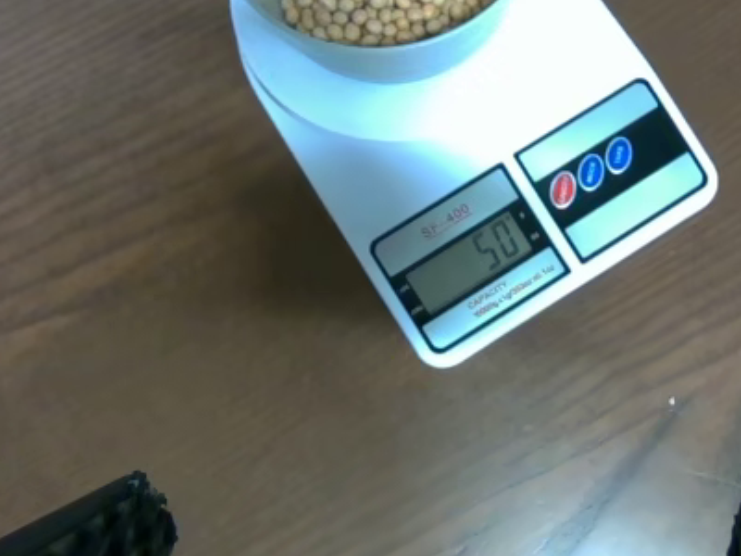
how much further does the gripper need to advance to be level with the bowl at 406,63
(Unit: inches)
6.5
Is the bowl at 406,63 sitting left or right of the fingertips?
left
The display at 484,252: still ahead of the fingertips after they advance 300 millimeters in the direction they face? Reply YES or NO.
NO
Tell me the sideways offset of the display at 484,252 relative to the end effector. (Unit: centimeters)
right: 1.3
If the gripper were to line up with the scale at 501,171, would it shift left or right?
right
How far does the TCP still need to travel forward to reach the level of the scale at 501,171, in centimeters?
18.5
